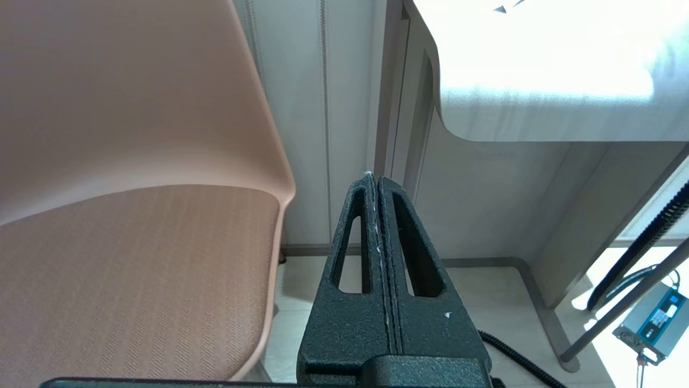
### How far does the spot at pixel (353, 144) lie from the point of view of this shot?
Maybe 0.764 meters.

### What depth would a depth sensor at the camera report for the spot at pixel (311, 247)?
About 1.047 meters from the camera.

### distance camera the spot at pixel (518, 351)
I'd say 0.836 meters.

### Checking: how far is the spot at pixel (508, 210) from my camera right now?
It's about 0.811 meters away.

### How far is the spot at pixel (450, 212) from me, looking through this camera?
Depth: 0.812 meters.

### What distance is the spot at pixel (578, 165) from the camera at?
Somewhere near 0.702 meters.

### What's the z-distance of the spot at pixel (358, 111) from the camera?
It's about 0.702 meters away.

